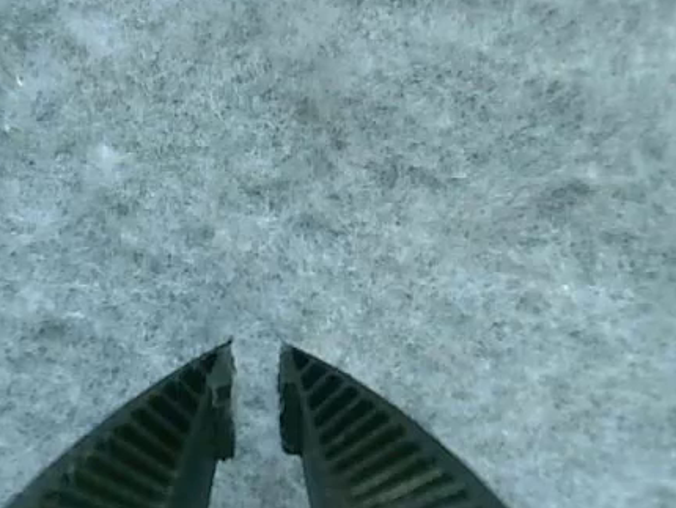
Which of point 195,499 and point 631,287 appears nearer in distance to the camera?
point 195,499

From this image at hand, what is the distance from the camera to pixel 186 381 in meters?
0.11

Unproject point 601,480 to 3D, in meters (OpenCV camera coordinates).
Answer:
(0.046, 0.040, 0.130)

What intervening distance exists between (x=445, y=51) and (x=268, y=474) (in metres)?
0.09

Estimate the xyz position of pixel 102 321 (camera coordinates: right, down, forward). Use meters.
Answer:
(-0.045, 0.013, 0.134)

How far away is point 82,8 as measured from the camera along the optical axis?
139mm

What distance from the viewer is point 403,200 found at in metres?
0.14

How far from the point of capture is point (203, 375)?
117 millimetres

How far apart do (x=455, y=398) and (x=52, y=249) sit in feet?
0.27

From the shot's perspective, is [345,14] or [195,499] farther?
[345,14]

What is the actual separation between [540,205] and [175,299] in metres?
0.07

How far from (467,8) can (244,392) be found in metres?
0.08

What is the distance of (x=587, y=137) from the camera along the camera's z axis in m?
0.14

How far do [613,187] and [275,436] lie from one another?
0.08 metres

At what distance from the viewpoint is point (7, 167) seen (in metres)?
0.14

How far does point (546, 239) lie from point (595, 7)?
0.04 m

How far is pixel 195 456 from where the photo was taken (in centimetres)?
10.2

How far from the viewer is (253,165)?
136 mm

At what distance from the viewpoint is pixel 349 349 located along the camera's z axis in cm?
13.3

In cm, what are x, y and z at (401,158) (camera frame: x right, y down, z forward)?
(1.2, -1.8, 13.6)

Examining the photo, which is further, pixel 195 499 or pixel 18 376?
pixel 18 376
